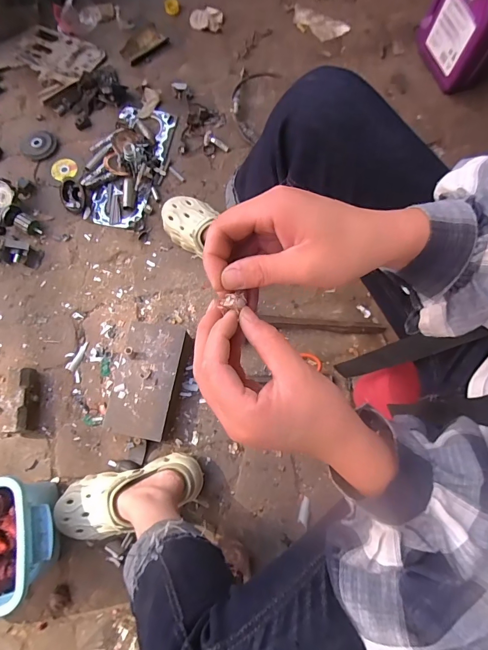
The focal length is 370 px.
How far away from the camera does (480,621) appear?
246mm

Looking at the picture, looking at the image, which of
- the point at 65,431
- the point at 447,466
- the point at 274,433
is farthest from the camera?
the point at 65,431

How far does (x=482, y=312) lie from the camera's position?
0.282 metres

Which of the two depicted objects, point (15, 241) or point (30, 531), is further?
point (15, 241)

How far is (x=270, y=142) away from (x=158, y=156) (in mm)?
538

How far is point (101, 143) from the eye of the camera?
34.42 inches

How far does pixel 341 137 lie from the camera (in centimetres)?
37.6

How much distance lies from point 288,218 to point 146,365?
55.2 centimetres

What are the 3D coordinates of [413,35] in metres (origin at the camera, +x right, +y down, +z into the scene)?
(0.435, -0.742, 0.945)

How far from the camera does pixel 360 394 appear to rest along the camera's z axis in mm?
644

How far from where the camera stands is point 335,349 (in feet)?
2.576

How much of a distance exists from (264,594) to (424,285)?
11.85 inches

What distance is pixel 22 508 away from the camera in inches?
23.15

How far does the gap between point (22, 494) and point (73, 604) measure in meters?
0.249

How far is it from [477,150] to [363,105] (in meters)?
0.710

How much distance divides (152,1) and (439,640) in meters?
1.315

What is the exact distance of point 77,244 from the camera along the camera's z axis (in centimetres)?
83.4

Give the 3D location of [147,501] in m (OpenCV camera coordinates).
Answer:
(-0.152, 0.278, 0.581)

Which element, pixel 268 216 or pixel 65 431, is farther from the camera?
pixel 65 431

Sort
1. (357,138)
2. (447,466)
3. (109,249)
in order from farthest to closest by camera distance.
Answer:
(109,249) → (357,138) → (447,466)

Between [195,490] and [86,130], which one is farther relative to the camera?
[86,130]

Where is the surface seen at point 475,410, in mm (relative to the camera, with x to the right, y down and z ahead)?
(238, 88, 379)

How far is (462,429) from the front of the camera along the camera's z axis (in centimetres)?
30.7
